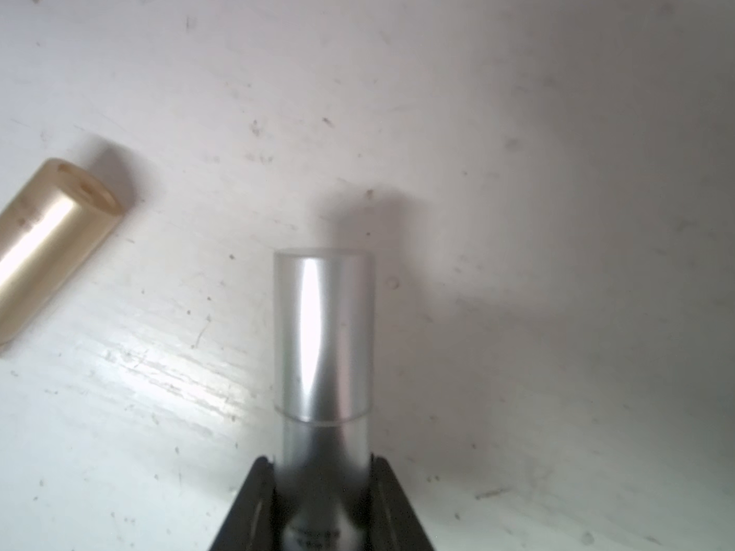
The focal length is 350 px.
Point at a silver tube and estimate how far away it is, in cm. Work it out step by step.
Pixel: (321, 529)
Endpoints: (282, 420), (368, 420)
Span in pixels = 368 − 282 = 86 px
Real span ≈ 1.9 cm
Depth = focal length × real span / span in pixels = 350 × 1.9 / 86 = 7.7 cm
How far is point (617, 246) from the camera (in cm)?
9.9
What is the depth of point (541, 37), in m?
0.10
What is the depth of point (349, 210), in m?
0.10
